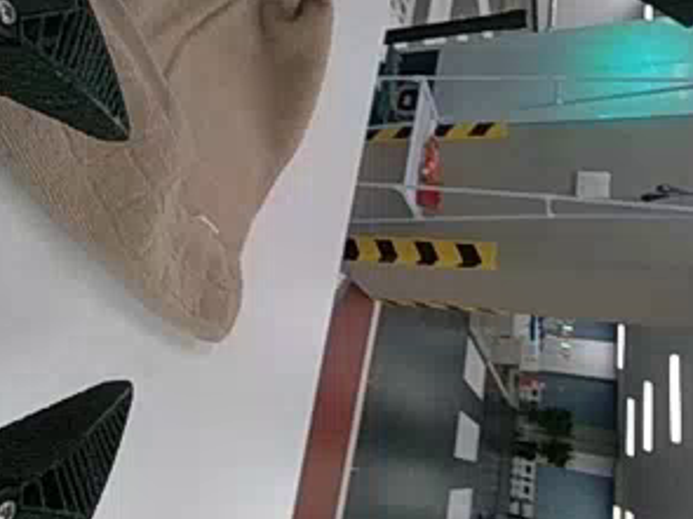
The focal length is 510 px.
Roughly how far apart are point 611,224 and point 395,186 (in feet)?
2.904

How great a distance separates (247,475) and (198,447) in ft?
0.301

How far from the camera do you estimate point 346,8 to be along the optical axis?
64.0 centimetres

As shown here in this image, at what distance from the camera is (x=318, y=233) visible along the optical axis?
0.597 metres

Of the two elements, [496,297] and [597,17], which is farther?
[597,17]

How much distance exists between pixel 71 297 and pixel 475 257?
208.8cm

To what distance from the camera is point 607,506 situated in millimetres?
12119

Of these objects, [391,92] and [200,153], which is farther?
[391,92]

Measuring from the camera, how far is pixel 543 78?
234.2 cm

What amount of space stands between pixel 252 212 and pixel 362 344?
8.778 feet

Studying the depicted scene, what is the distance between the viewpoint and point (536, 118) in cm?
234.8

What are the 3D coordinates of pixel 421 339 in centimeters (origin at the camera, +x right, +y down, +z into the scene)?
(64.4, 69.0, 443.2)

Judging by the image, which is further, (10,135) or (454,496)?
(454,496)

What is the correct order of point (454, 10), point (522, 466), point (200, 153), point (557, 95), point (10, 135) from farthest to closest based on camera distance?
point (522, 466) > point (454, 10) > point (557, 95) > point (200, 153) > point (10, 135)

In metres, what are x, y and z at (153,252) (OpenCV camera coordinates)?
(-0.131, -0.005, 0.342)

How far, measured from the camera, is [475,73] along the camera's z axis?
257.8 cm

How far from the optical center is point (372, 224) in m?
2.440

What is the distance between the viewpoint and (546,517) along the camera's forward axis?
12395mm

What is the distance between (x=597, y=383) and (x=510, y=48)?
1233.9 cm

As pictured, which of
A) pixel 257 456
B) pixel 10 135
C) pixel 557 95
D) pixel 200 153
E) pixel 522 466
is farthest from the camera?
pixel 522 466

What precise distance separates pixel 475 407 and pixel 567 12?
5.219 metres

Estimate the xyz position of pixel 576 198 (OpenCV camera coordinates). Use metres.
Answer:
(0.957, -0.255, 2.151)

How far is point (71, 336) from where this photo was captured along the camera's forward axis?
300 mm
